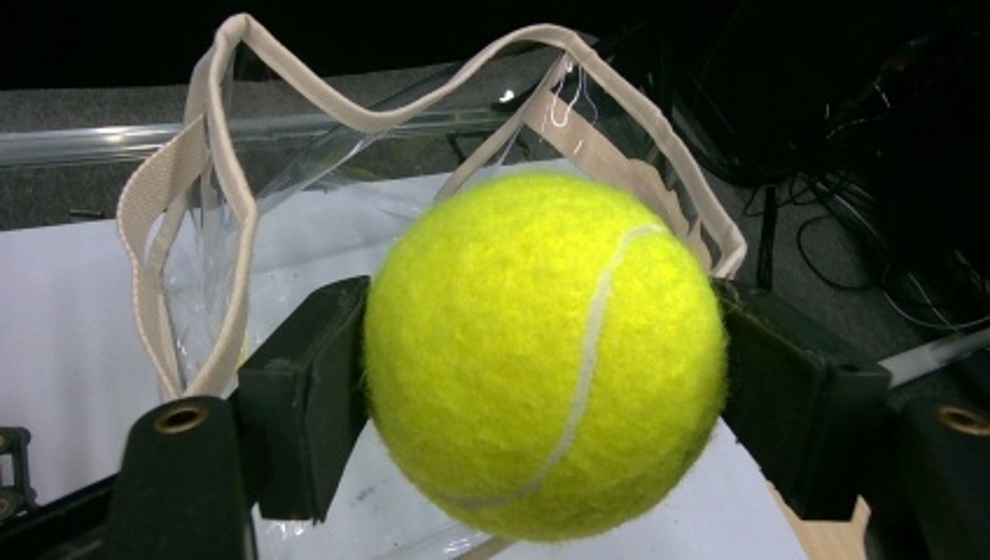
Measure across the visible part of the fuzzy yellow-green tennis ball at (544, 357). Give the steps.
Real size ≈ 5.8 cm
Endpoints: (365, 357), (724, 357)
Apparent size = 724 - 365 = 359 px
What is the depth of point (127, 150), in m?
1.070
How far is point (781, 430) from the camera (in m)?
0.075
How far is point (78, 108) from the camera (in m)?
1.087
